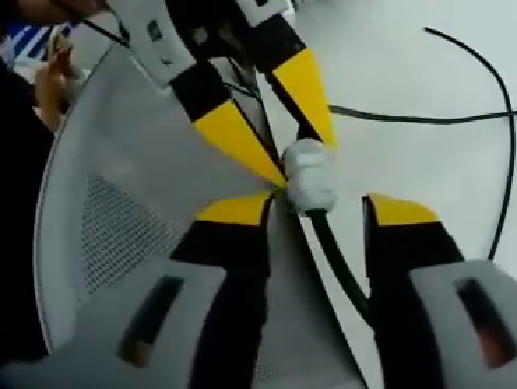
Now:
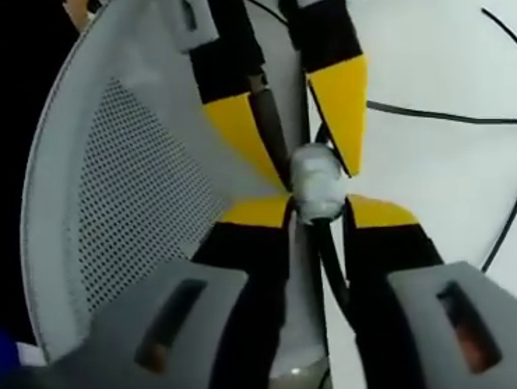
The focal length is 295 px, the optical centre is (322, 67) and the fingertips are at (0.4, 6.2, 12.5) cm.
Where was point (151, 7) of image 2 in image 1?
[114, 101]
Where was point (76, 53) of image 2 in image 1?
[55, 154]
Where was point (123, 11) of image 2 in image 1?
[91, 109]
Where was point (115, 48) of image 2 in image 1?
[89, 145]
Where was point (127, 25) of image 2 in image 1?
[96, 122]
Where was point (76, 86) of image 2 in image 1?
[61, 186]
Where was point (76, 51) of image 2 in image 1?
[54, 152]
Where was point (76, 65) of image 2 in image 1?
[57, 165]
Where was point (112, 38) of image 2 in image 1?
[85, 136]
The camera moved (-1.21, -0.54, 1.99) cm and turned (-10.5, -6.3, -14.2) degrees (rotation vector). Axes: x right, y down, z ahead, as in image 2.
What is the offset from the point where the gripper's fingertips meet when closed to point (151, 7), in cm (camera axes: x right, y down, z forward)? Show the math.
Same point in image 1: (114, 101)
Lens distortion: too large to triangulate
Depth: about 24.4 cm
Right of the camera: about -16.3 cm
Down from the camera: about -5.7 cm
Offset = (right, down, depth) - fingertips = (-16.3, -5.7, 24.4) - (0.4, 6.2, 12.5) = (-16.7, -11.9, 11.9) cm
Would closing now pinch that exact spot? no
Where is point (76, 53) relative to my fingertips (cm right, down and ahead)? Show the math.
Same point in image 1: (55, 154)
Lens distortion: too large to triangulate
Depth: about 15.8 cm
Right of the camera: about -17.8 cm
Down from the camera: about -1.0 cm
Offset = (right, down, depth) - fingertips = (-17.8, -1.0, 15.8) - (0.4, 6.2, 12.5) = (-18.2, -7.2, 3.3) cm
Would closing now pinch that exact spot? no
